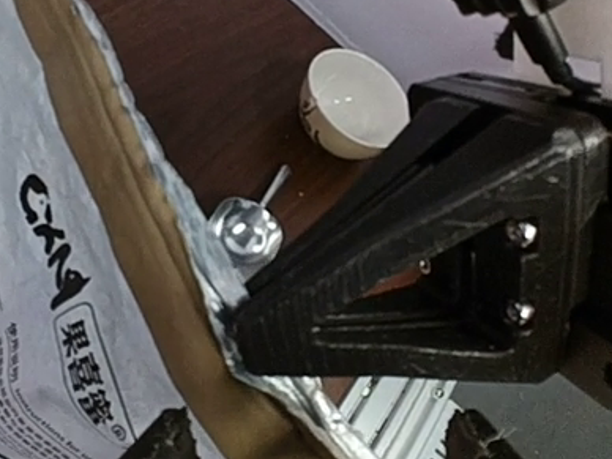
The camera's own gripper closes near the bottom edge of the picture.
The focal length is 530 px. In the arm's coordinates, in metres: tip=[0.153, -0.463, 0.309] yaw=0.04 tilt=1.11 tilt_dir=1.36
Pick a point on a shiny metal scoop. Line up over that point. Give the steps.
Shiny metal scoop: at (245, 226)
Going straight down, the gripper lands at: (281, 444)
Offset right in the picture ≈ 0.061 m (measured parallel to the ground, though from here the point appears left of the landing spot)
Offset up in the picture ≈ 0.186 m
Picture right, in the arm's axes = (cos(yaw), sin(yaw)) = (cos(0.04), sin(0.04)) = (0.999, 0.040)
Picture up, in the arm's axes = (-sin(yaw), cos(yaw)) = (-0.040, 0.999)
Move = offset right * picture right + offset up * picture up = 0.061 * (0.999, 0.040) + 0.186 * (-0.040, 0.999) = (0.053, 0.188) m
Goal = tip + move = (0.153, -0.463) + (0.053, 0.188) = (0.206, -0.275) m
Length of the move = sqrt(0.053^2 + 0.188^2) = 0.195 m
Already lined up (within 0.02 m)? 0.195 >= 0.02, so no
